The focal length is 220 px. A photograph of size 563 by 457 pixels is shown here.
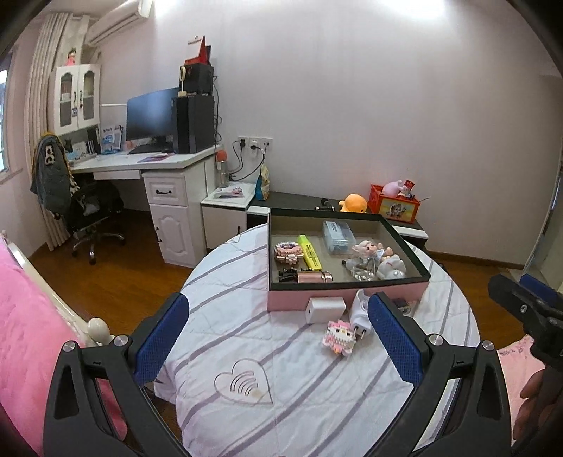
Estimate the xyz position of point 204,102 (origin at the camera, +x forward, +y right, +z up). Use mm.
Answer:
(1120, -445, 797)

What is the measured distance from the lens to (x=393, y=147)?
1274 mm

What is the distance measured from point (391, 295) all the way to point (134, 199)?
2.240 meters

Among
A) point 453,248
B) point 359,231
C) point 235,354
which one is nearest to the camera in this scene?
point 235,354

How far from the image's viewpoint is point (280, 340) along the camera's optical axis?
26.4 centimetres

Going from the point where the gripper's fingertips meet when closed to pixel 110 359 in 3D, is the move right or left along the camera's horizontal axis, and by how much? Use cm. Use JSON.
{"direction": "left", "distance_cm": 5.7}

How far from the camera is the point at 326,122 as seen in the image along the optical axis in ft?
4.198

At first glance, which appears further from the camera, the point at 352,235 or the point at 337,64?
the point at 337,64

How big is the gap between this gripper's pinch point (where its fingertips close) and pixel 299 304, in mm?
190

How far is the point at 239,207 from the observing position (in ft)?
4.118

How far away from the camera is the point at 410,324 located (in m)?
0.073

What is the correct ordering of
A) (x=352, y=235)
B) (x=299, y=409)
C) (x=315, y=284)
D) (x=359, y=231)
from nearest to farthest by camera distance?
(x=299, y=409)
(x=315, y=284)
(x=352, y=235)
(x=359, y=231)

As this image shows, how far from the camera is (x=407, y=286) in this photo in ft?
0.989

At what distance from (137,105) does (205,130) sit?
0.690 metres

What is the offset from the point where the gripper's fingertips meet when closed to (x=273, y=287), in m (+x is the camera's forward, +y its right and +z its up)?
(0.156, -0.004, -0.041)

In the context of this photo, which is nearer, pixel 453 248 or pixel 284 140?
pixel 284 140

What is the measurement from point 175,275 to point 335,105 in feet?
5.057

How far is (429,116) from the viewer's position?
3.582ft

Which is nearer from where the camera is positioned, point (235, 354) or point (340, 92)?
point (235, 354)

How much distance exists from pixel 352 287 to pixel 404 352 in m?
0.237

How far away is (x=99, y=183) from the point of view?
1251 millimetres

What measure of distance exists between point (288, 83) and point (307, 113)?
9.79 inches

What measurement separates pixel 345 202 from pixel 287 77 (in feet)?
2.980

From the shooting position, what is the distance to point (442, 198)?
53.42 inches

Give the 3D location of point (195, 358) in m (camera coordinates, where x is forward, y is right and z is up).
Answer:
(0.225, -0.101, -0.159)

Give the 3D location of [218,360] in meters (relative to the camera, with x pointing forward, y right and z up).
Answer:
(0.228, -0.072, -0.160)

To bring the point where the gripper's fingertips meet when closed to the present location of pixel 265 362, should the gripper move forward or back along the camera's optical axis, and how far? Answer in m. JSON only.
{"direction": "forward", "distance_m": 0.102}
